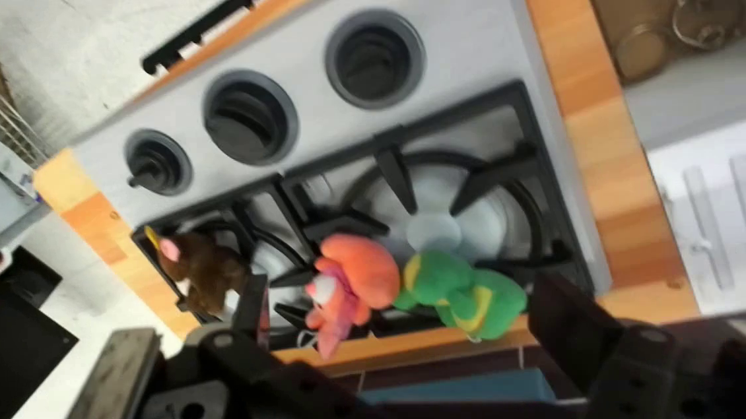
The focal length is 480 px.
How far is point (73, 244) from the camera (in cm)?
139.8
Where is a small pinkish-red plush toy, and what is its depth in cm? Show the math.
Position in the image: (354, 288)
Opposite edges: (316, 260), (368, 320)
Size in pixels = sqrt((368 - 316)^2 + (320 - 260)^2) = 79 px
Real size ≈ 4.6 cm
Distance = focal length * real size / size in pixels = 480 * 4.6 / 79 = 27.9 cm
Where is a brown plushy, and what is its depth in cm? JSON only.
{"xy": [199, 261], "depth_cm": 30.3}
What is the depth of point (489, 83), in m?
0.22
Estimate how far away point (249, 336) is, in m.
0.11
